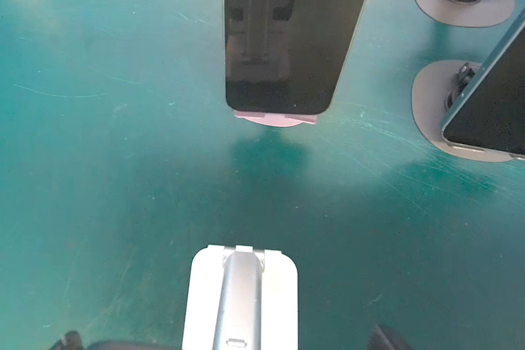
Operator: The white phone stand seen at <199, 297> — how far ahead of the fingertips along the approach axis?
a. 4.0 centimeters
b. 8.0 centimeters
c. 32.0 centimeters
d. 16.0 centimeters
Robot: b. 8.0 centimeters
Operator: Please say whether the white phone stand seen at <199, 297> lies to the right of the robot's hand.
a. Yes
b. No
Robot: b. No
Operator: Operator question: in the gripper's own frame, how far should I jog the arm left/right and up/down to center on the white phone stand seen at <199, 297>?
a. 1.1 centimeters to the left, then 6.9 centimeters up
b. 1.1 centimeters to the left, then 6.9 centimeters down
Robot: b. 1.1 centimeters to the left, then 6.9 centimeters down
